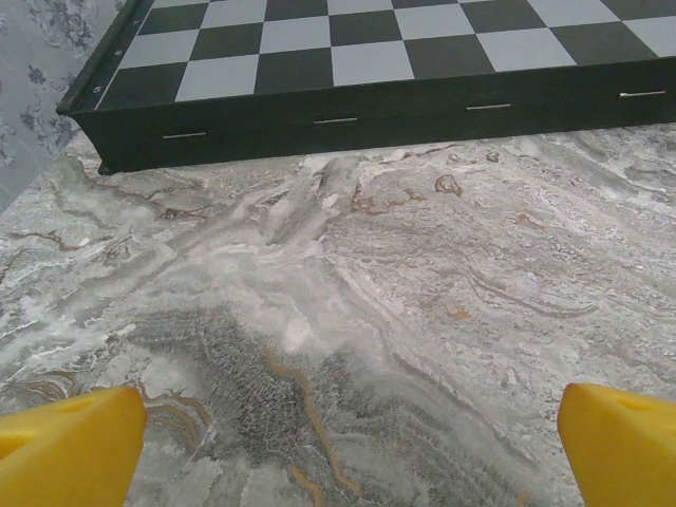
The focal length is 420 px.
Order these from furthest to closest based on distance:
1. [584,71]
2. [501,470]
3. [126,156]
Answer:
[126,156] → [584,71] → [501,470]

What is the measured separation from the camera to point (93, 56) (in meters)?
0.233

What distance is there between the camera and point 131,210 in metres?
0.218

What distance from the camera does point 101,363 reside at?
0.165m

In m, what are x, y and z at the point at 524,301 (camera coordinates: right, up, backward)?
(0.074, -0.019, -0.169)

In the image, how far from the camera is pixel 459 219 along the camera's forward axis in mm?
199

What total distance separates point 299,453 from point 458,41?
21.4 cm

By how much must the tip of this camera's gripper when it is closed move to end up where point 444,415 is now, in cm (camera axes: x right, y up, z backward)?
(3.4, -2.1, -5.1)

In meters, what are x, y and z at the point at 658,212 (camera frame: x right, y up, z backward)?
(0.148, 0.019, -0.192)

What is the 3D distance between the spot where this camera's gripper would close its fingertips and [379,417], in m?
0.058

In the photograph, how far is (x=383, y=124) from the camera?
0.723 ft

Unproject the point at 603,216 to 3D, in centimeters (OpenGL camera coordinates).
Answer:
(12.3, 1.8, -19.4)

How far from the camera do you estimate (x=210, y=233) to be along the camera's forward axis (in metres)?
0.204

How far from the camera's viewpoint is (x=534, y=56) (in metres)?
0.208

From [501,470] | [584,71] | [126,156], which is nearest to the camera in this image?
[501,470]

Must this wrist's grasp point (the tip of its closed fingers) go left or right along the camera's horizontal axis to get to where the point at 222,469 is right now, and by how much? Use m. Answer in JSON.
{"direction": "left", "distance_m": 0.042}

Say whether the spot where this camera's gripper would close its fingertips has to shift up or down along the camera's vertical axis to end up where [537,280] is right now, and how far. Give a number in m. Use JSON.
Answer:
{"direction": "up", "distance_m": 0.024}

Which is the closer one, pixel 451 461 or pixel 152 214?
pixel 451 461

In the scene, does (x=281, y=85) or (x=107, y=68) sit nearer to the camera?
(x=281, y=85)

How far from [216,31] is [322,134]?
0.099m

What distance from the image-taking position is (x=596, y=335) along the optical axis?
0.517 feet

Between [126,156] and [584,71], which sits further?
[126,156]

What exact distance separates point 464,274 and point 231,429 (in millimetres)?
111

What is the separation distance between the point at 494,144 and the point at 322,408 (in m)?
0.169

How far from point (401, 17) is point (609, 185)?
5.87 inches

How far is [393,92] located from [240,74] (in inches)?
3.17

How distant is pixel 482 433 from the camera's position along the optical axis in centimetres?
13.9
